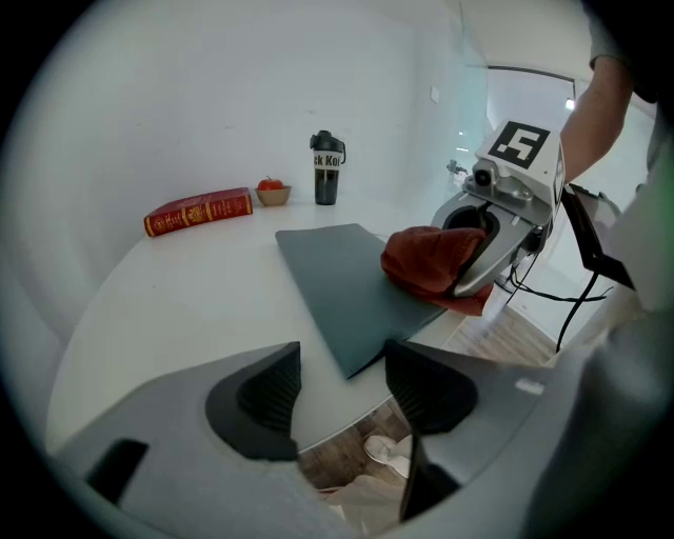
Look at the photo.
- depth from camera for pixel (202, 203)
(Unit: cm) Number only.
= 29.5
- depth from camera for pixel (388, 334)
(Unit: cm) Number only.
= 10.7
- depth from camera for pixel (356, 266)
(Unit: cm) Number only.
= 15.2
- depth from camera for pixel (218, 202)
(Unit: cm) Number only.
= 30.9
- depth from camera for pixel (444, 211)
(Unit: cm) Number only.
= 16.9
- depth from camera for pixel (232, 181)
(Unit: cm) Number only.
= 42.5
